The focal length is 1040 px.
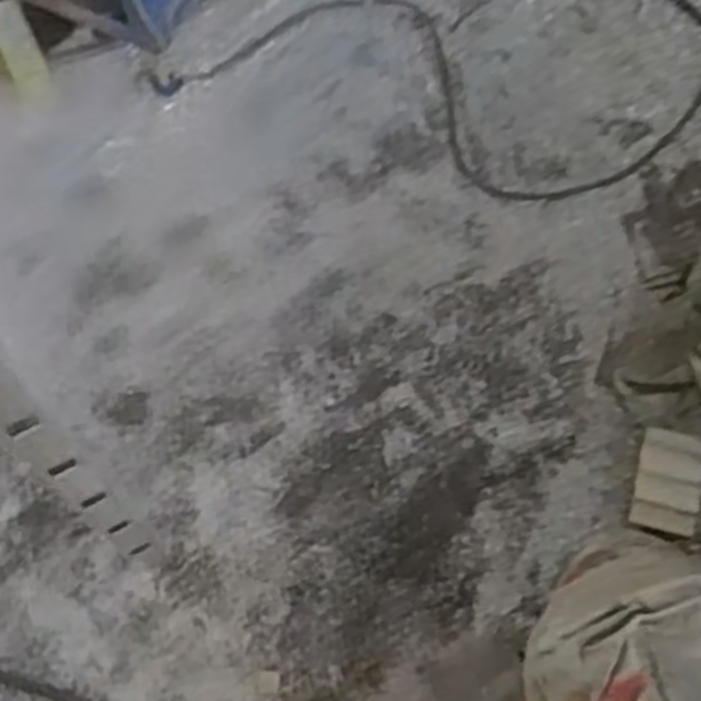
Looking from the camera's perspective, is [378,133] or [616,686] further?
[378,133]

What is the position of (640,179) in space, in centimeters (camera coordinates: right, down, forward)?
(38.9, -23.1, 144.1)

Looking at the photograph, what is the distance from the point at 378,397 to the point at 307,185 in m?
0.326

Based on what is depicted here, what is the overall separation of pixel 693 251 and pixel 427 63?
0.470 meters

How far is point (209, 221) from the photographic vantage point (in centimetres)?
141.7

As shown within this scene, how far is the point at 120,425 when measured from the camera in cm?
131.9

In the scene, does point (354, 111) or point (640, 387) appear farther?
point (354, 111)

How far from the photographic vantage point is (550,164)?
57.02 inches

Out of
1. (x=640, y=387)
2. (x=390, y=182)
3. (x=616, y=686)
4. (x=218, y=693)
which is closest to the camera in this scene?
(x=616, y=686)

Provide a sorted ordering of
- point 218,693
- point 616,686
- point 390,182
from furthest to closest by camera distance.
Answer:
point 390,182, point 218,693, point 616,686

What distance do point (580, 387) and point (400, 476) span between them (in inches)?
9.97

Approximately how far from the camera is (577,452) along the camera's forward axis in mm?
1288

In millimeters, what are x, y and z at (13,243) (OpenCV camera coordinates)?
(-458, -145, 1394)

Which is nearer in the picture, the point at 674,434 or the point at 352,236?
the point at 674,434

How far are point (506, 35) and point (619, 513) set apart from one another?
715 millimetres

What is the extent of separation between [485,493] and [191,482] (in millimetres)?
362

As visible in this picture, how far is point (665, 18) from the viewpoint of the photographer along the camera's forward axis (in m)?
1.537

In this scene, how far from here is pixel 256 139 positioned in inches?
58.42

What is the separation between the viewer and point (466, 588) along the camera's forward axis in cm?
123.4

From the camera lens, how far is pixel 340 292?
4.541 ft

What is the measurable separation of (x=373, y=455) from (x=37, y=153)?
64.4cm

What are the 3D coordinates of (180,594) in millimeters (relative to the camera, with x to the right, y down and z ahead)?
(-203, 292, 1228)

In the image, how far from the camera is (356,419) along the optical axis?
4.326ft
